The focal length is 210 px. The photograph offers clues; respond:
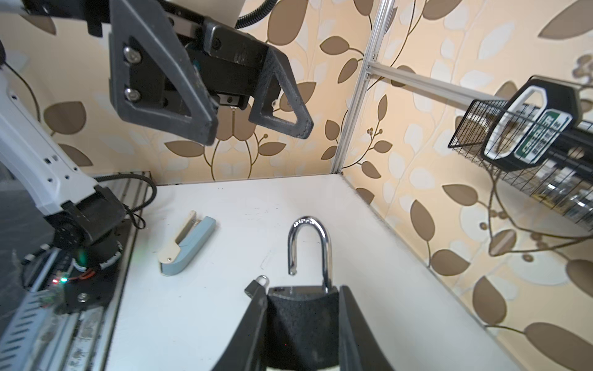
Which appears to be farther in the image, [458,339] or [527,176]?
[458,339]

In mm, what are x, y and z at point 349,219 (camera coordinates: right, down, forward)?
(151, 122, 697)

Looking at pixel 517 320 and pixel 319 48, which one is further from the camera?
pixel 319 48

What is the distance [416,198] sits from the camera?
64.9 cm

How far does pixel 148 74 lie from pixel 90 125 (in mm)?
650

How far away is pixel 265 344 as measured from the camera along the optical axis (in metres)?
0.09

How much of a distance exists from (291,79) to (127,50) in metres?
0.11

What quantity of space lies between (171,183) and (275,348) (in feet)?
2.56

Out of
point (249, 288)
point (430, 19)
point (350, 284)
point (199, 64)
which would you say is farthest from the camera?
point (430, 19)

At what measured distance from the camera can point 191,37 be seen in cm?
15.2

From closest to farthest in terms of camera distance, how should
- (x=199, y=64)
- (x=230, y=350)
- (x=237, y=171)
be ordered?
(x=230, y=350), (x=199, y=64), (x=237, y=171)

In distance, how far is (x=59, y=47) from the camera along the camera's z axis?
46.4cm

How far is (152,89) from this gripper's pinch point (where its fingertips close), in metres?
0.14

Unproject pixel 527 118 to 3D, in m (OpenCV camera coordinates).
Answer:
(0.343, -0.090, 0.320)

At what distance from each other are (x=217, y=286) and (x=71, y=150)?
0.55 metres

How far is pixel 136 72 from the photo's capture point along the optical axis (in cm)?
11.7

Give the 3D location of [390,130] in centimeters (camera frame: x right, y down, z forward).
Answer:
(29.9, -16.2, 72.4)

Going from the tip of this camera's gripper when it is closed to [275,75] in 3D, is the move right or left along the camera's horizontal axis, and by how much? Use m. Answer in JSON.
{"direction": "left", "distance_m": 0.025}

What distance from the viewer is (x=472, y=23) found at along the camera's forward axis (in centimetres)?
50.1

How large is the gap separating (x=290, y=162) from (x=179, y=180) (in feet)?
1.36

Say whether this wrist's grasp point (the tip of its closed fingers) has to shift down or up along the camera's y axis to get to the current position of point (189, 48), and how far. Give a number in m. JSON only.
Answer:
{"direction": "up", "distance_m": 0.144}

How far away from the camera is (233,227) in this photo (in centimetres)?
56.3

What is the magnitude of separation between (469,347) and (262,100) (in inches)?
23.92

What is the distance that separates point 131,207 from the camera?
21.45 inches

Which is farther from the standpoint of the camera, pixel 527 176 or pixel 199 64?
pixel 527 176

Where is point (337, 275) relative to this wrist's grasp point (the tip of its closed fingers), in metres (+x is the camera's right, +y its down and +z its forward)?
(0.082, 0.170, 0.418)

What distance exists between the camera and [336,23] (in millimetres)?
674
